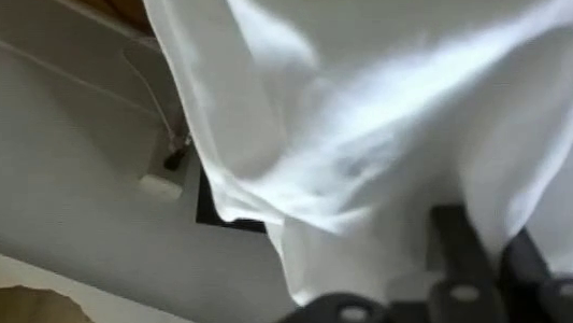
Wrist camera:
hey which is further back, the surface at (296,14) or the surface at (139,92)
(A) the surface at (296,14) (B) the surface at (139,92)
B
How far away from the viewer does the surface at (2,50) sit?
(A) 0.4 meters (B) 0.2 meters (C) 1.4 meters (D) 0.7 meters
C
How far into the scene is the surface at (61,129), counting from the camera?
(A) 1.4 meters (B) 0.9 meters (C) 3.5 meters (D) 2.2 meters
A
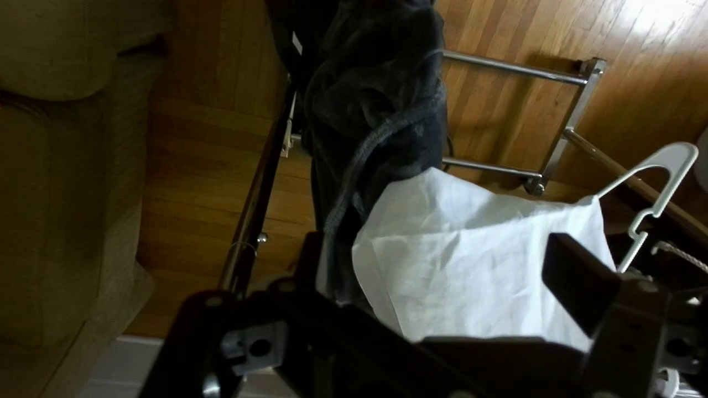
hey which is further back, the surface at (550,114) or the surface at (477,344)
(A) the surface at (477,344) (B) the surface at (550,114)
B
How far away from the viewer does the surface at (164,118) sit?
(A) 1.0 meters (B) 2.1 meters (C) 0.5 meters (D) 4.3 meters
A
How far into the scene is the surface at (138,81), counting from the camera?
(A) 0.8 meters (B) 1.5 meters
A
